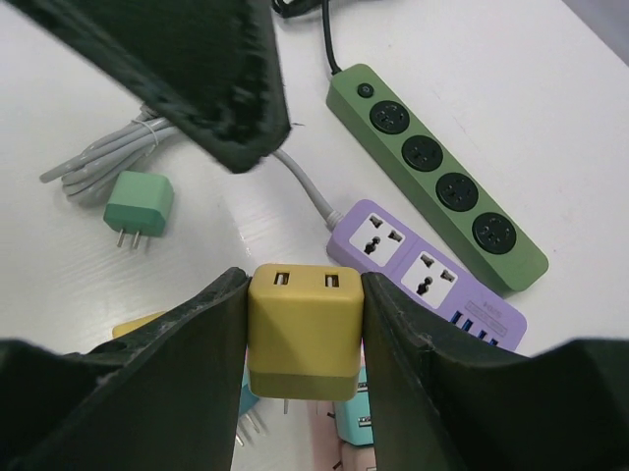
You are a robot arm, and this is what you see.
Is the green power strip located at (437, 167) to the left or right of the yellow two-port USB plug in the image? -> Right
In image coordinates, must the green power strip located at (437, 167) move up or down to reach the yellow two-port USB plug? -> Down
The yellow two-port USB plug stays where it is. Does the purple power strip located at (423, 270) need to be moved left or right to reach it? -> Left
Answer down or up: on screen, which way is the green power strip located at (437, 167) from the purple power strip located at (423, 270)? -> Up
